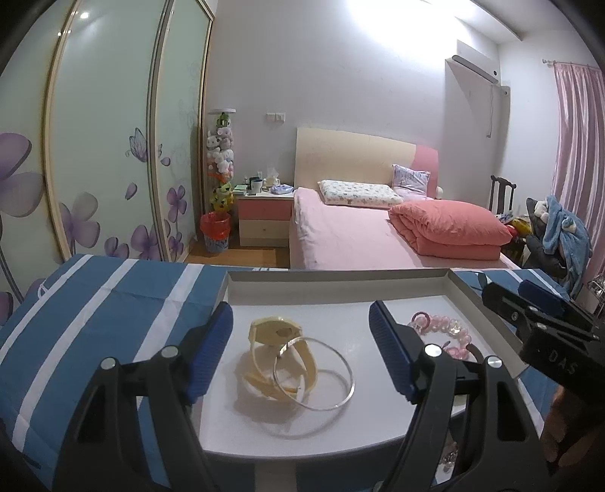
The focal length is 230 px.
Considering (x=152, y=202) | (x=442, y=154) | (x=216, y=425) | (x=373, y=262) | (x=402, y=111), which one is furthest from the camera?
(x=442, y=154)

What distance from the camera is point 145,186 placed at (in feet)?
3.688

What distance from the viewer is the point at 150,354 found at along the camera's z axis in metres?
0.179

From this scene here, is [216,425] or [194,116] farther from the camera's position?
[194,116]

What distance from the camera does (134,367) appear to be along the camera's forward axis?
6.1 centimetres

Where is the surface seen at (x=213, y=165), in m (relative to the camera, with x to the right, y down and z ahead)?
(-0.771, -0.707, 1.830)

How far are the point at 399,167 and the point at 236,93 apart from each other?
65.89 inches

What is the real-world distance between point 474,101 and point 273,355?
3.214m

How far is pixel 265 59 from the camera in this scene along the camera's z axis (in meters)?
1.597

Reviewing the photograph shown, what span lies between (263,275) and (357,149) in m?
2.019

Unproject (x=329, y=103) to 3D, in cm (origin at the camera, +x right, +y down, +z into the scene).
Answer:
(25.8, -131.8, 183.5)

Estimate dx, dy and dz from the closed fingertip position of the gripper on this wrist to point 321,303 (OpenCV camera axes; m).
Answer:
(0.025, 0.035, 0.151)

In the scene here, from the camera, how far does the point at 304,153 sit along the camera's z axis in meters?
1.969

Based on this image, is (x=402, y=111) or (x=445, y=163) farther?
(x=445, y=163)

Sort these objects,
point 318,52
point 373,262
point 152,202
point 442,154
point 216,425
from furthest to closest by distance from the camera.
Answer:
1. point 442,154
2. point 318,52
3. point 152,202
4. point 373,262
5. point 216,425

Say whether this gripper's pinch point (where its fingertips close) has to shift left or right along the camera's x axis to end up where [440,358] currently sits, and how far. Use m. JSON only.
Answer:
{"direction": "right", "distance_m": 0.050}

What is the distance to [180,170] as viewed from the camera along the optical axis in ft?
5.107

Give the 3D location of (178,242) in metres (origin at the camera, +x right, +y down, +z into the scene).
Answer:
(-0.953, -0.036, 1.616)

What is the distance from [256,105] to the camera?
1.797 m

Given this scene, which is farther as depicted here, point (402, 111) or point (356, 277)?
point (402, 111)

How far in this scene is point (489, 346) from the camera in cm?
20.2

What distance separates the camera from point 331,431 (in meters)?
0.136

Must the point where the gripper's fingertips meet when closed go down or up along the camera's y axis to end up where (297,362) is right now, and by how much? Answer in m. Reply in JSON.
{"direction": "down", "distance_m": 0.074}

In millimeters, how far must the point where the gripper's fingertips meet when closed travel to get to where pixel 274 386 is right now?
74

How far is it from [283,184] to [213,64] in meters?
1.411

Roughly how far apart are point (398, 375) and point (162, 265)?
0.368m

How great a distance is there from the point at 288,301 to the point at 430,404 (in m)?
0.236
